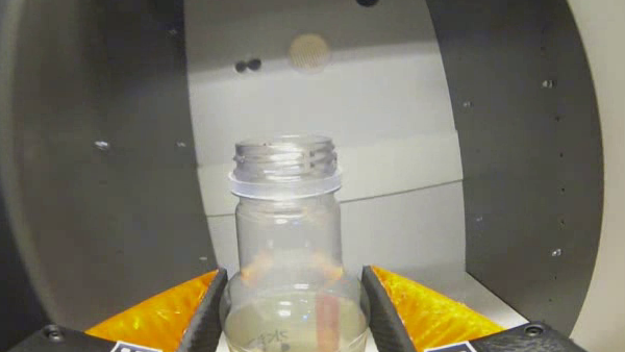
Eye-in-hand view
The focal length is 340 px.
Which has the larger distance to the camera, the bottle at [291, 309] or the cabinet at [109, 143]?
A) the cabinet
B) the bottle
A
hey which is further back, the spot at [534, 173] or the spot at [302, 31]
A) the spot at [302, 31]
B) the spot at [534, 173]
A
What's the straight distance from the bottle at [291, 309] over to the spot at [398, 186]?
A) 13 inches
B) 34 inches
C) 21 inches
A
Which one is more distant from the lens: the spot at [492, 67] or the spot at [407, 210]?
A) the spot at [407, 210]
B) the spot at [492, 67]
A
Which sits closer to the camera, the spot at [160, 61] or the spot at [276, 260], in this frame?
A) the spot at [276, 260]
B) the spot at [160, 61]
A
